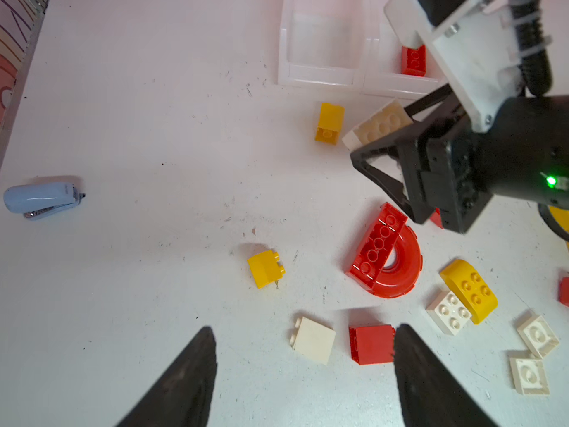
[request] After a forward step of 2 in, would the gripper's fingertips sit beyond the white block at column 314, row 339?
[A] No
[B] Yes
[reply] A
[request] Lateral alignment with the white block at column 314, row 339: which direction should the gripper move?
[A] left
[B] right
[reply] B
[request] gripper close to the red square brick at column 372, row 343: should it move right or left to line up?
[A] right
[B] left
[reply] A
